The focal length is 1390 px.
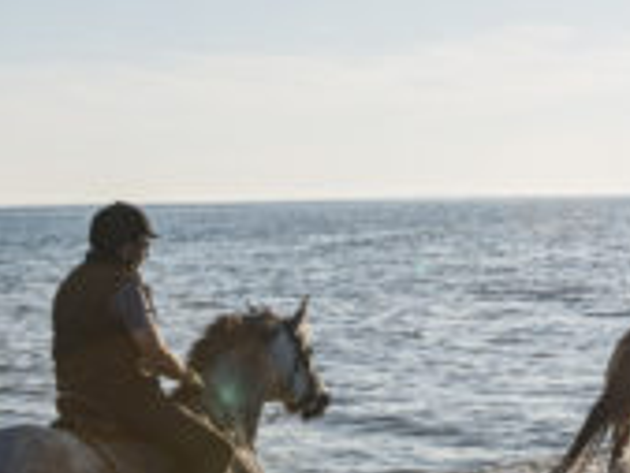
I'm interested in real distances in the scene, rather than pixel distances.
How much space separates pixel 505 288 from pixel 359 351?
61.3 ft

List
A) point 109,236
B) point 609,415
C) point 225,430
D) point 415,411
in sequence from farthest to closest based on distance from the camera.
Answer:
point 415,411
point 609,415
point 225,430
point 109,236

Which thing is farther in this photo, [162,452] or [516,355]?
[516,355]

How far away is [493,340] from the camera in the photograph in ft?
88.3

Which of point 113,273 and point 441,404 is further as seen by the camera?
point 441,404

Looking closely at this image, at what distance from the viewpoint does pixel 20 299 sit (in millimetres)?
47122

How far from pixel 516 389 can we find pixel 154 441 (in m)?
12.8

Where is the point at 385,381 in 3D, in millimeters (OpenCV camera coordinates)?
(1099, 2217, 21482)

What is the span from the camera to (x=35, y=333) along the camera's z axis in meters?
33.2

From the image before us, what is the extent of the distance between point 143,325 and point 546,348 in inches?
741

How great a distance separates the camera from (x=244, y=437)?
28.7ft

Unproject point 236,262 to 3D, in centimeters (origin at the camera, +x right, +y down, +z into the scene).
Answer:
(-399, 140, 7720)

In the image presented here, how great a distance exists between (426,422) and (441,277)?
118ft

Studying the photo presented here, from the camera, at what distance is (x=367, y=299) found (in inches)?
1651

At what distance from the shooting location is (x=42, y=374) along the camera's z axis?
2448 centimetres

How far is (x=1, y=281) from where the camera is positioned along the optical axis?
60836 mm

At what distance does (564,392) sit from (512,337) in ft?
26.7

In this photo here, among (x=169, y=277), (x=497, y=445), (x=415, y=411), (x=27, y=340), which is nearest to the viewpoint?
(x=497, y=445)

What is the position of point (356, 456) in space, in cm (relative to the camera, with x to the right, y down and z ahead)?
(46, 237, 1524)

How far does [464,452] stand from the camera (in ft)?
49.5

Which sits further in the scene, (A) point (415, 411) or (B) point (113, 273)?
(A) point (415, 411)

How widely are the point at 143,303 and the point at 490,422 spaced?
10423 mm

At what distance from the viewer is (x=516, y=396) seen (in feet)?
62.7
